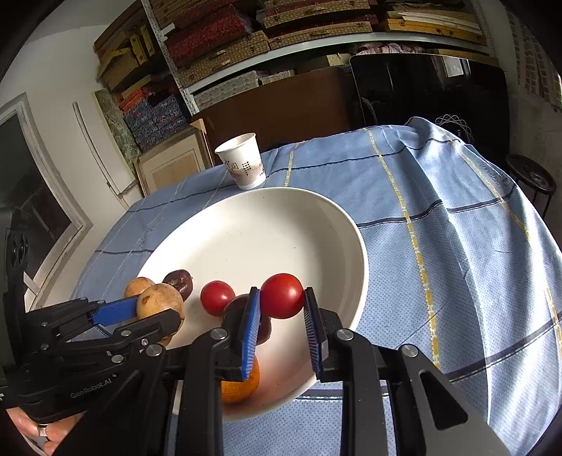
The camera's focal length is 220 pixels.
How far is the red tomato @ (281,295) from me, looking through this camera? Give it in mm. 116 mm
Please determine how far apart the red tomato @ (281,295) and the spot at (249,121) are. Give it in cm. 116.9 cm
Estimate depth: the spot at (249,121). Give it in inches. 41.4 in
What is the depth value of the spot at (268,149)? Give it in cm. 114.8 cm
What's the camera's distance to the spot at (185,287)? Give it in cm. 20.6 cm
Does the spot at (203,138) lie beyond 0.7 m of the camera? yes
